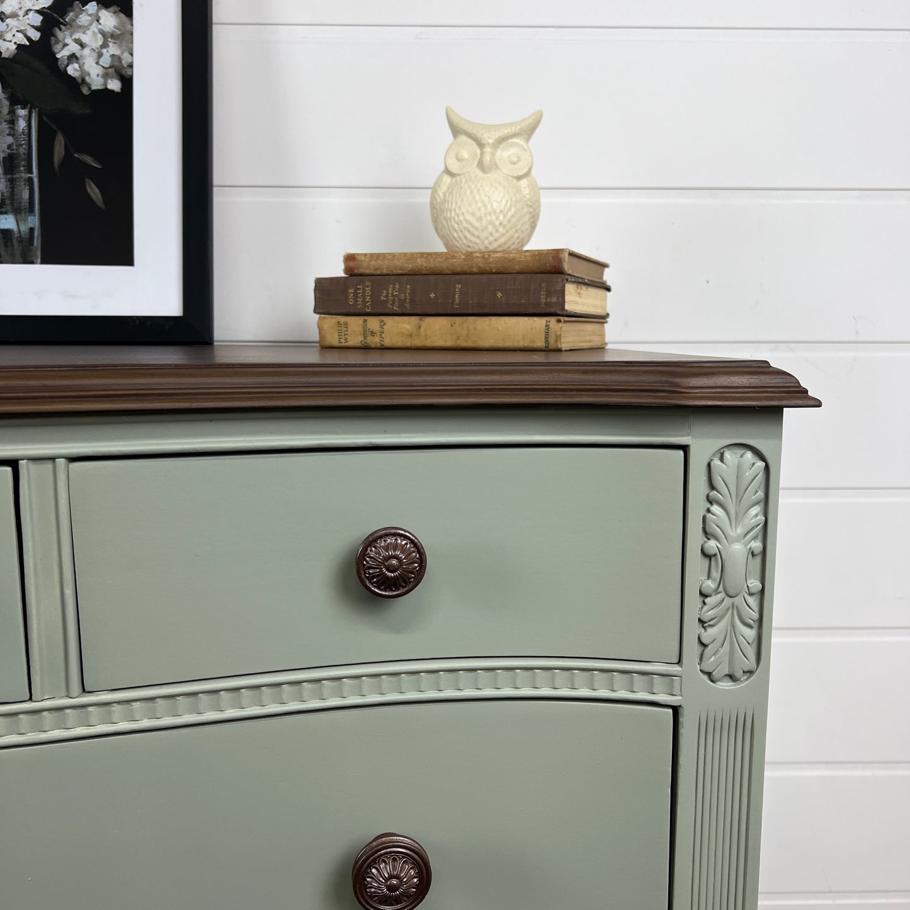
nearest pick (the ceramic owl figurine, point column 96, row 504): point column 96, row 504
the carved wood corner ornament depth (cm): 82.8
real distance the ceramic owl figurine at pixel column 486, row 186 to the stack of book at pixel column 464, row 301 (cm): 13.1
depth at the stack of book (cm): 95.6
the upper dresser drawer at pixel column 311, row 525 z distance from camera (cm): 81.1
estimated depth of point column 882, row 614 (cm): 129.2
